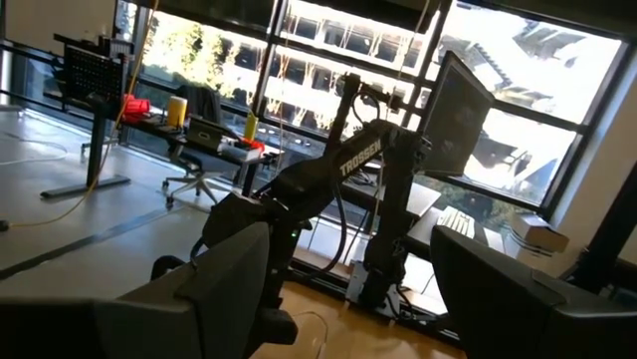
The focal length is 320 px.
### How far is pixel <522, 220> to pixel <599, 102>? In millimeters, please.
Best guess: 1263 millimeters.

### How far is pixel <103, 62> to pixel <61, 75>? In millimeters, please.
Best guess: 325 millimeters.

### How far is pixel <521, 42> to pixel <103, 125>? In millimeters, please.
Best guess: 3717 millimeters.

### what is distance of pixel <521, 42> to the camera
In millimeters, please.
The depth is 2983 millimeters.

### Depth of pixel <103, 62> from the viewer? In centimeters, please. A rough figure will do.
About 205 centimeters.

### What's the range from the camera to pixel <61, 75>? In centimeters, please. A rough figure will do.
It's 210 centimeters away.

